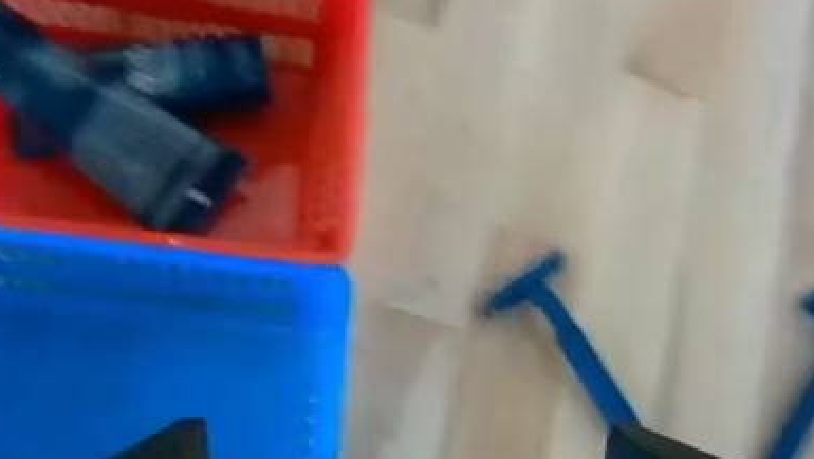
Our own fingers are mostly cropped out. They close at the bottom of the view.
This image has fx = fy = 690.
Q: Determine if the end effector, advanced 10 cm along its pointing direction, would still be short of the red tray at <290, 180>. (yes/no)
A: Yes
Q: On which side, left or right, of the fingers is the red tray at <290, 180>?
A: Left
